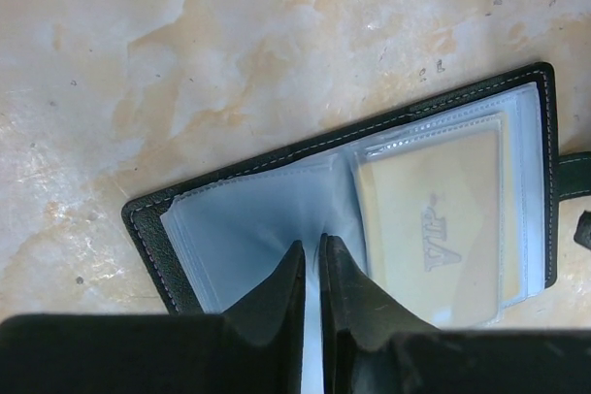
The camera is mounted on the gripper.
Report the distance the beige card located at <429, 187> lies ahead of the fingertips along the gripper's heading. Tell me briefly. -> About 0.7 inches along the axis.
Left/right offset of the beige card located at <429, 187> with respect to the end effector? Answer in a sentence. -> That's 1.6 inches right.
